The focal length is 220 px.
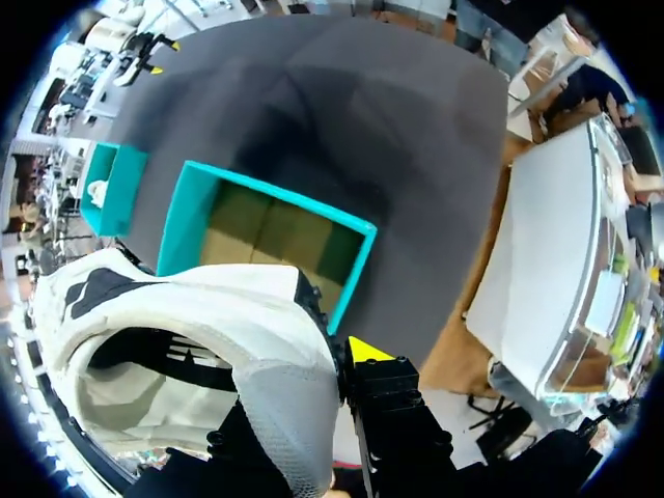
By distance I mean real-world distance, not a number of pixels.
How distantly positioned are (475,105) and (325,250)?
0.53 metres

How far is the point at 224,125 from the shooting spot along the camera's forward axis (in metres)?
0.46

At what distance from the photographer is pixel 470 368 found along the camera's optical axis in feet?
3.69

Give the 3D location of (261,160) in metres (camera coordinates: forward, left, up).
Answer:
(0.447, 0.155, 0.211)

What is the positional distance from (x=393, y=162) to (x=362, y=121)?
11.5 cm

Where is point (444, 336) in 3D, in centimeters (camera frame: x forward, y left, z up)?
(113.1, -68.8, -49.9)

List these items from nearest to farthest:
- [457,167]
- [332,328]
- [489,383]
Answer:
[332,328], [457,167], [489,383]

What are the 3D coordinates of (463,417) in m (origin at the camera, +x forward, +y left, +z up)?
(0.953, -0.887, -1.094)

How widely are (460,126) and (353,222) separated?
374mm

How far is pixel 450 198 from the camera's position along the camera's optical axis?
0.40 meters

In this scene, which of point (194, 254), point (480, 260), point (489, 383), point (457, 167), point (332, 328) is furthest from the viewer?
point (489, 383)

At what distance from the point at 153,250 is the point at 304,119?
1.912 ft

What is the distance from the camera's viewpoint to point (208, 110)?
0.46 metres

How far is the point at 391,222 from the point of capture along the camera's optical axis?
1.377 feet

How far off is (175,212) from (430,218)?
51.1 centimetres

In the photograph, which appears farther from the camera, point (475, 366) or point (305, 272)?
point (475, 366)

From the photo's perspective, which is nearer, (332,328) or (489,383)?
(332,328)

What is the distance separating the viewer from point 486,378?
1.11m

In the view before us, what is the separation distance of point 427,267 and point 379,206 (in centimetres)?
15.7

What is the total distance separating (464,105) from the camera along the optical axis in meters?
0.37

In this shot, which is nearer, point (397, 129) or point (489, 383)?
point (397, 129)

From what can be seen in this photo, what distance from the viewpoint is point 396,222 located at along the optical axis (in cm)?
41.8

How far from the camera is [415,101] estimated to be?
0.39 m
